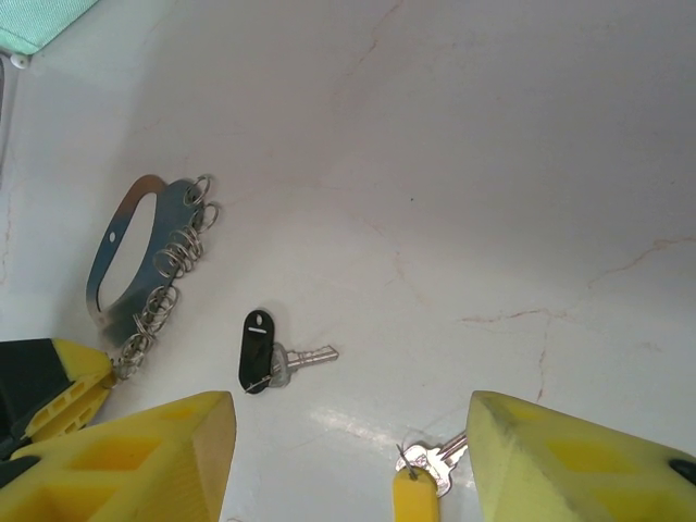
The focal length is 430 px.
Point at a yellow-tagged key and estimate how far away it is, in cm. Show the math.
Position in the image: (417, 505)
Edge pixels: (393, 494), (436, 494)
Size in the image = 436 - 393 = 43 px
Real size ≈ 2.1 cm
Distance from the camera = focal length * real size / size in the image = 430 * 2.1 / 43 = 21.0 cm
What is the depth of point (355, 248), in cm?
22.5
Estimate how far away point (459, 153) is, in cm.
20.1
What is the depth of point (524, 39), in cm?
18.9
